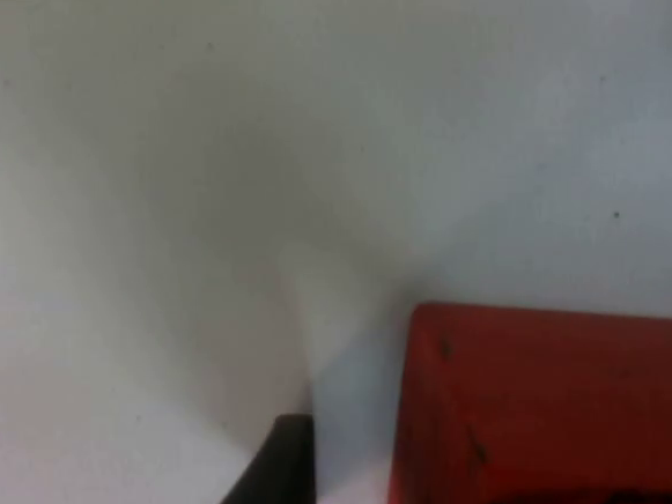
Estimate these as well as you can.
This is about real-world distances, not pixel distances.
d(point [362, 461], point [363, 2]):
3 inches
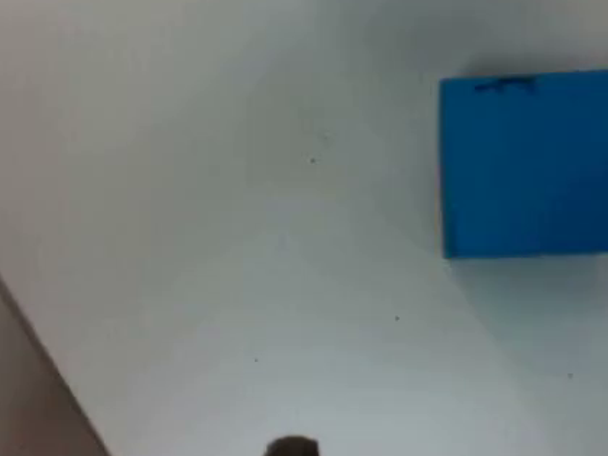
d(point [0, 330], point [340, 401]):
5 inches
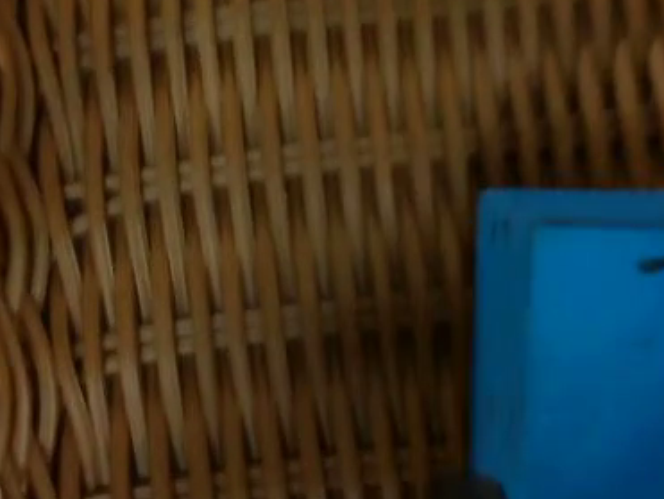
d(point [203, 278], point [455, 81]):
2 inches
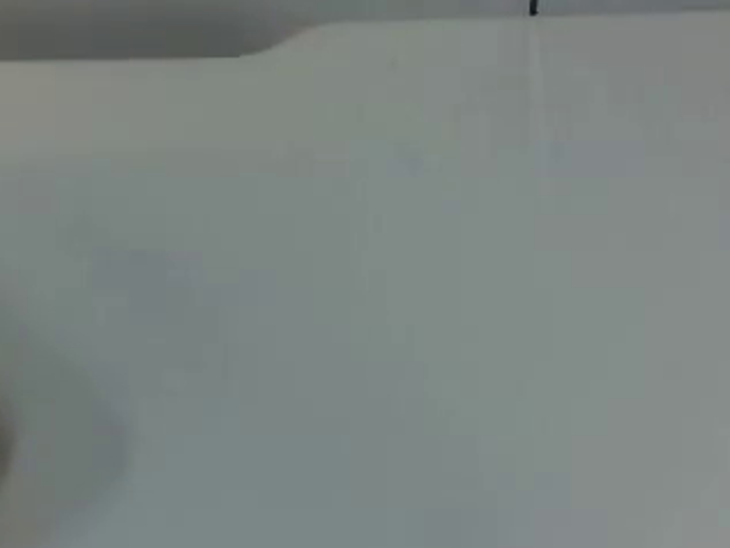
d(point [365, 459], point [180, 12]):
12 inches
